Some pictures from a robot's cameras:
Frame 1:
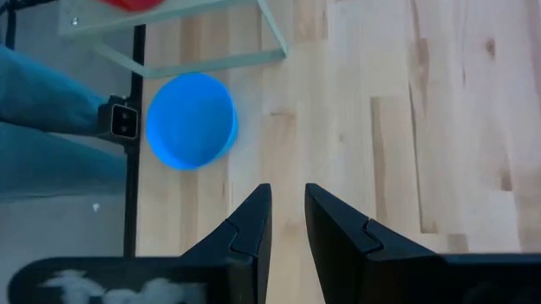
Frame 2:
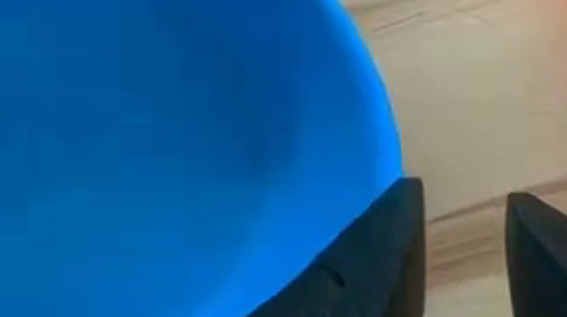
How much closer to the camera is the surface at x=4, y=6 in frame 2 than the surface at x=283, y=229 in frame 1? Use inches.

7.9 inches

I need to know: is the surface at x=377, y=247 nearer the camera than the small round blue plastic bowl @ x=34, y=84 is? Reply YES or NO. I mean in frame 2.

YES

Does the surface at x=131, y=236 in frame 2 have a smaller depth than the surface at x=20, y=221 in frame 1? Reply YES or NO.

YES

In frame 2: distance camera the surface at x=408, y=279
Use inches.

3.3 inches

